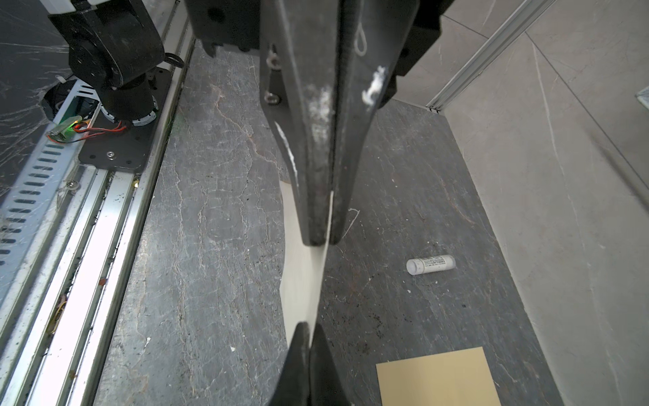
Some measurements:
Please tell me how far I should go up or down in the gripper's frame to center on the envelope. Measure in metres. Roughly is fine. Tell me briefly. Answer: That's 0.29 m down, gripper frame.
Would moving the gripper 0.069 m in its pointing direction leave it still before the envelope? Answer yes or no. Answer: yes
Should the hand be moved left or right to match up with the envelope? Tell me briefly. Answer: Right, judging by the image.
Could you work out how far sideways the hand needs to shift to line up with the white glue stick, in metres? Roughly is fine. Tell me briefly. Answer: Something like 0.22 m right.
How far in front of the tool tip does the white glue stick sit along the tool axis, ignoring sideways offset, in metres? Roughly is fine. Tell me briefly. Answer: The white glue stick is 0.25 m ahead.
